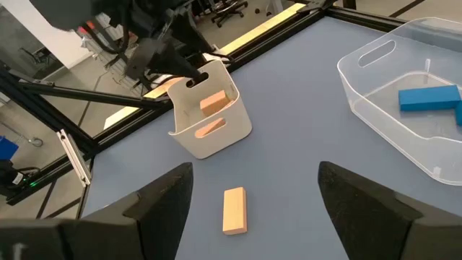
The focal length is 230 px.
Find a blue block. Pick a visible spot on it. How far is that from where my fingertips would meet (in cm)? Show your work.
Where the fingertips would meet: at (254, 170), depth ≈ 10.9 cm
Blue block: at (438, 97), depth ≈ 29.3 cm
Forward = object depth - fingertip depth = 29.3 - 10.9 = 18.4 cm
Right of the fingertips ≈ 25.1 cm
Down from the fingertips ≈ -6.0 cm
Total distance = sqrt(forward^2 + right^2 + down^2) = sqrt(18.4^2 + 25.1^2 + (-6.0)^2) = 31.7 cm
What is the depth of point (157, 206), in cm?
6.8
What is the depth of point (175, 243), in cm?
8.4
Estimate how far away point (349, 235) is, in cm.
8.2
